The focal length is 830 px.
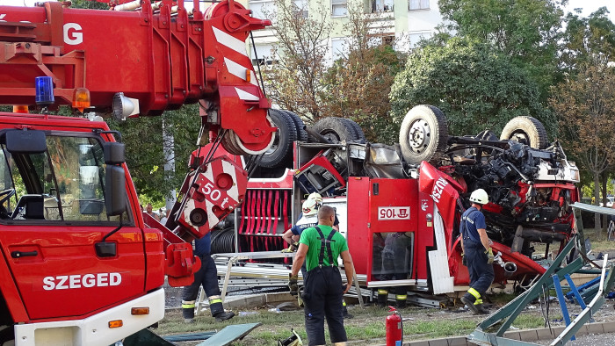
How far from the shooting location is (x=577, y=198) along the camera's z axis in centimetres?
1284

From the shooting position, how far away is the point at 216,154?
7.83 meters

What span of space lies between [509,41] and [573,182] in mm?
18790

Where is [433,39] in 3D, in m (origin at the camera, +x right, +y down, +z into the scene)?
(4.88, -5.16, 32.22)

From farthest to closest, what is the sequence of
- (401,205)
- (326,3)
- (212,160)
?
(326,3)
(401,205)
(212,160)

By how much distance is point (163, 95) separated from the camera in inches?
277

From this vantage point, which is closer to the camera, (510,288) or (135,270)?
(135,270)

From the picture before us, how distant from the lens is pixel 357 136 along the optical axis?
1372 centimetres

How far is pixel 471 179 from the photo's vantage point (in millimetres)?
12531

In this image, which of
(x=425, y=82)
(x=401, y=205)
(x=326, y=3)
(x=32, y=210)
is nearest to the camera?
(x=32, y=210)

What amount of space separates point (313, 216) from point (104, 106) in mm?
4909

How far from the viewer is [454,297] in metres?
12.1

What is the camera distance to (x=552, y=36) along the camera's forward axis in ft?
103

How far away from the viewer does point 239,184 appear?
8086 mm

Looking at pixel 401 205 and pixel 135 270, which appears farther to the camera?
pixel 401 205

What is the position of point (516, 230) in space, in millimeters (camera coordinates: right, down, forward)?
(3119, 860, 12430)

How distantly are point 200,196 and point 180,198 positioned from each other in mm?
246

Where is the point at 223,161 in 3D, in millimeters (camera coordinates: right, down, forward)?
(-801, -113, 7941)

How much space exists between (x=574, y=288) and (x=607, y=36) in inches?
1007

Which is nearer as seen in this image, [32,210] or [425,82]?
[32,210]

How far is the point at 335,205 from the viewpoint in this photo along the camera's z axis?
12.7m

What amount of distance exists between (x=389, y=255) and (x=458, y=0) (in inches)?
860

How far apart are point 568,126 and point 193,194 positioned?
23508 mm
